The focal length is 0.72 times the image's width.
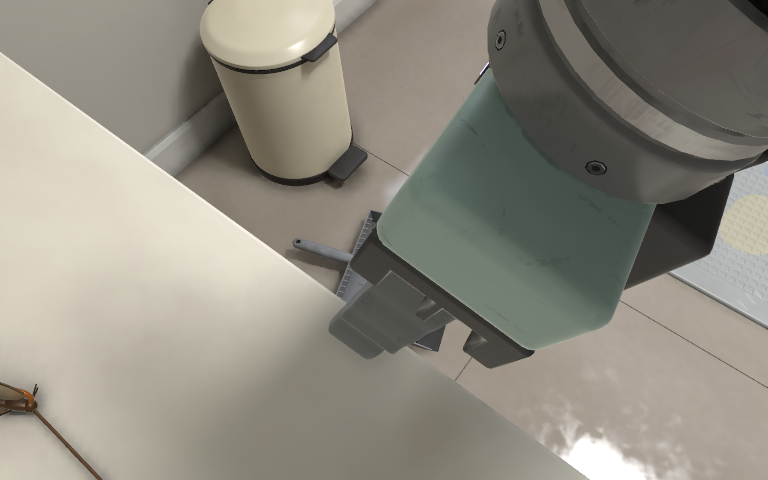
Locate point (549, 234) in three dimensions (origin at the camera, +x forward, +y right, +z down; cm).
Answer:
(10.6, 3.2, -0.1)

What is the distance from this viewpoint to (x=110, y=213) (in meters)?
0.353

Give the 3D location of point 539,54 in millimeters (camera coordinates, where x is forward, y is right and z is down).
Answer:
(102, 29, -34)

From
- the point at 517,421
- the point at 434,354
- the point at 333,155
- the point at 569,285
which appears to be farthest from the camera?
the point at 333,155

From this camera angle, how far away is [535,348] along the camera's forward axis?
12.3 cm

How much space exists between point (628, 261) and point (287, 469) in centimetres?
21.5

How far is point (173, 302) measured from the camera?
12.55 inches

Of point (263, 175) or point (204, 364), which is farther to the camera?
point (263, 175)

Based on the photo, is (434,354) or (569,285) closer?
(569,285)

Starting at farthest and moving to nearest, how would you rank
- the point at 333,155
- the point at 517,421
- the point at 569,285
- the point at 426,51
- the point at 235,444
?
1. the point at 426,51
2. the point at 333,155
3. the point at 517,421
4. the point at 235,444
5. the point at 569,285

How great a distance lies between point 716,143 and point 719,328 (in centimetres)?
113.3

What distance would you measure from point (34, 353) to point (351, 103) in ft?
3.814

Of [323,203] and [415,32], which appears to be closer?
[323,203]

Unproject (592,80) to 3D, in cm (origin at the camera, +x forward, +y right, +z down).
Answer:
(9.7, 3.6, -2.8)

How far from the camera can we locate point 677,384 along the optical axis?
39.59 inches

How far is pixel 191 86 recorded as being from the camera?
1223 millimetres

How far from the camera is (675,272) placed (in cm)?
110.7

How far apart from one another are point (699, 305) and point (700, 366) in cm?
12.4

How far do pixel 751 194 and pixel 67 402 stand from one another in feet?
4.328

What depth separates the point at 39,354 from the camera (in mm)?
307

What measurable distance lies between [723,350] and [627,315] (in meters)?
0.175

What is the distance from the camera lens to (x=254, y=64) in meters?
0.963

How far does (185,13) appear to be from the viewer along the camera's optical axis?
3.648ft
